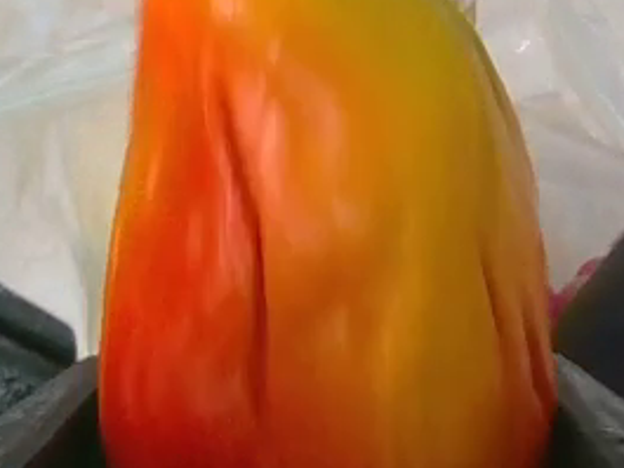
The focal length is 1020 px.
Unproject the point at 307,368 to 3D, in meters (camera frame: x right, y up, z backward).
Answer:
(0.000, -0.014, -0.106)

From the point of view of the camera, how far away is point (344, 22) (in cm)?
10.7

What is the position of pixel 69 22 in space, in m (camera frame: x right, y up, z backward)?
(-0.103, 0.090, -0.438)

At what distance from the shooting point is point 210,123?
0.352 feet

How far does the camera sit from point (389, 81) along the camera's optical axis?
106 mm

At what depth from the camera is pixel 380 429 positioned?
10.6 cm

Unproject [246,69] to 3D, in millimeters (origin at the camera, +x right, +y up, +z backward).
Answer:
(-7, 17, -106)

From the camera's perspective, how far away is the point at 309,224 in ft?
0.343

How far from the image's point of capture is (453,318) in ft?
0.352

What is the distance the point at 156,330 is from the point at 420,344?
0.029 m

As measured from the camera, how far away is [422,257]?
10.5 cm

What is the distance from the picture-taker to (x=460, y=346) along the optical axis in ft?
0.354

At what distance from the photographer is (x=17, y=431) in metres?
0.111
